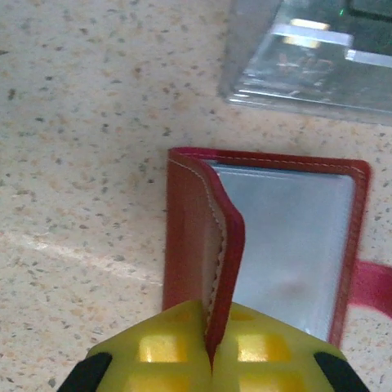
(1) Tell me the distance from the viewpoint to the speckled counter at column 51, row 163. Report lengths in centimetres.
Solution: 12.9 centimeters.
(2) Judging from the image, how far is the speckled counter at column 51, row 163 from point column 262, row 87 in centimetres?
Solution: 9.1 centimeters.
(3) Tell me how far into the scene the card holder at column 288, row 237 sits, measured from the camera. Report lengths in centimetres.
Solution: 14.2 centimeters.
